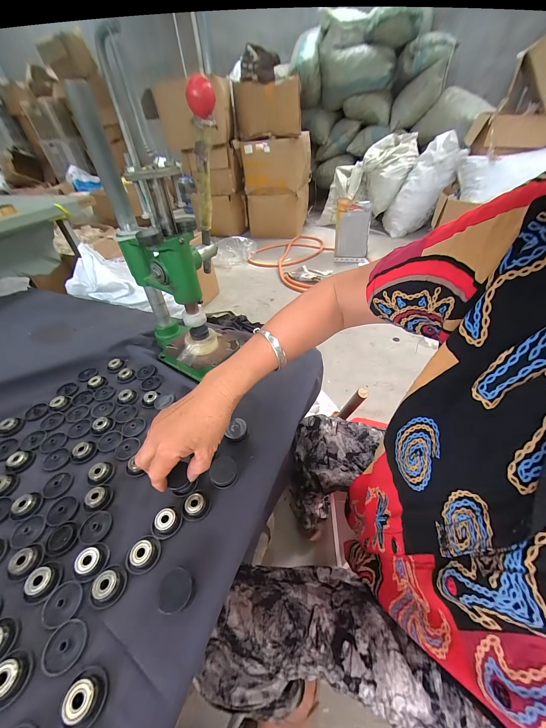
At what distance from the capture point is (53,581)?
0.881 ft

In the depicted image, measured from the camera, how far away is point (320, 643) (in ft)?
0.950

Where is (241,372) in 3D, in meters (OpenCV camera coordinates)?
(-0.036, 0.010, 0.301)

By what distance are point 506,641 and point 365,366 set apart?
104.5cm

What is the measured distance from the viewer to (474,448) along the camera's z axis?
21.1 cm

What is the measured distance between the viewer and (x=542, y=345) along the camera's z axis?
167mm

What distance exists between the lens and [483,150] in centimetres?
197.2

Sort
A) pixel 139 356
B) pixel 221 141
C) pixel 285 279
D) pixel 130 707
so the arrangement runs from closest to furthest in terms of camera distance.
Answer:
pixel 130 707 < pixel 139 356 < pixel 285 279 < pixel 221 141

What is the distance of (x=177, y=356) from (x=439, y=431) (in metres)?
0.414

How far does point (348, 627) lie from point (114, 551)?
0.901ft

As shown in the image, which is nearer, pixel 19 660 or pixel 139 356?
pixel 19 660

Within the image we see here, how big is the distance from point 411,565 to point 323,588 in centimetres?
12.2

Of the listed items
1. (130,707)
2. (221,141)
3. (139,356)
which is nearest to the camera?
(130,707)

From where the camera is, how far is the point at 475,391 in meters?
0.204

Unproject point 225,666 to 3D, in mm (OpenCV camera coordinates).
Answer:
(-50, 316, 277)

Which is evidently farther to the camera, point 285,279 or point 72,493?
point 285,279

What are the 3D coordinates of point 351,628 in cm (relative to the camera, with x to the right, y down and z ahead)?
(8.8, 29.9, 29.9)

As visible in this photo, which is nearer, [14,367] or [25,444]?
[25,444]

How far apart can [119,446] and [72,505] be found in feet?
0.268

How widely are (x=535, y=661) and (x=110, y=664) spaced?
0.316 m

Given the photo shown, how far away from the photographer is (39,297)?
76.4 cm

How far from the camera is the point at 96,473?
0.344 meters

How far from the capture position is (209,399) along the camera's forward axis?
0.289 metres
